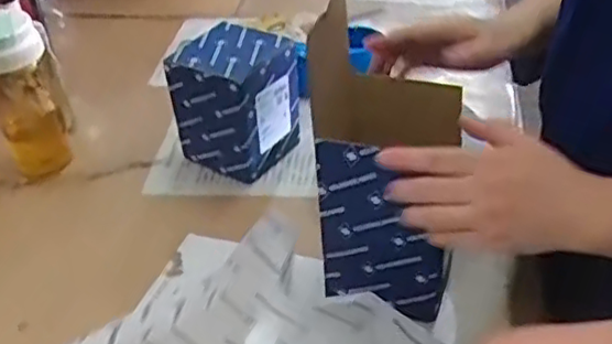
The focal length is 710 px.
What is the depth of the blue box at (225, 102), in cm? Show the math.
Opposite edges: (235, 23), (235, 181)
Physical size: about 18.1 cm
Apparent size = 181 - 23 = 158 px
Depth = focal length * physical size / apparent size = 710 * 18.1 / 158 = 81.3 cm
